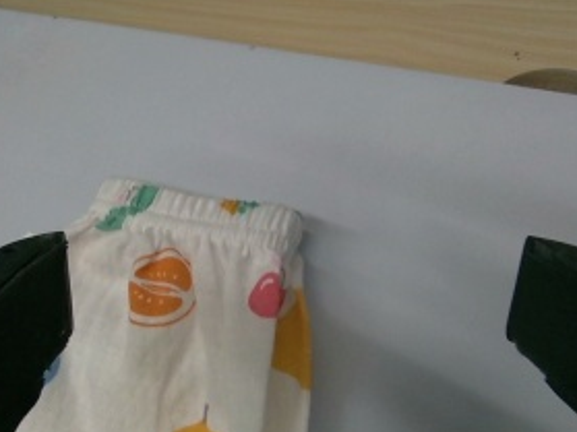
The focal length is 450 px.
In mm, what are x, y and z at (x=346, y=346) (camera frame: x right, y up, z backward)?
(18, -42, -149)

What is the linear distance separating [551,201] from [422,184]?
0.041 meters

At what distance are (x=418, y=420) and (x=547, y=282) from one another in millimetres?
68

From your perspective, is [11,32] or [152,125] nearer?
[152,125]

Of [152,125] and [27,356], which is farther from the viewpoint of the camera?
[152,125]

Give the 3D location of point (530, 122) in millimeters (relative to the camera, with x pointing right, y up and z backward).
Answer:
(92, 36, -180)

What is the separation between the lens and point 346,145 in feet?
0.642

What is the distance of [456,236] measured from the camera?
0.529ft

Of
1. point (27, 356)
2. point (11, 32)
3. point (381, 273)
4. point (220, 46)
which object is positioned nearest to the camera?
point (27, 356)

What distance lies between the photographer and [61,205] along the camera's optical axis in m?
0.218

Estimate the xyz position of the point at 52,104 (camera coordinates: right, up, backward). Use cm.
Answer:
(-15.2, 7.2, -27.4)

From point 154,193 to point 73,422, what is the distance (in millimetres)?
86

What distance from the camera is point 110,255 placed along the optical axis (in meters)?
0.157

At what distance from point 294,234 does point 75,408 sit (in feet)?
0.318

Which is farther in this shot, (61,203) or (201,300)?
(61,203)

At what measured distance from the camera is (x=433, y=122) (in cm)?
19.2

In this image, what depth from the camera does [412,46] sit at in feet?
0.836

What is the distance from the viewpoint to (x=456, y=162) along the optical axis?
178 millimetres

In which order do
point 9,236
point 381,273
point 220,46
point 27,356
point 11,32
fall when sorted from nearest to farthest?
point 27,356, point 381,273, point 9,236, point 220,46, point 11,32

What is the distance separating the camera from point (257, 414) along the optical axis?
0.130 metres

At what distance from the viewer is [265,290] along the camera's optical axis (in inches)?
5.30

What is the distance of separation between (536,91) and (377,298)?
0.108 m
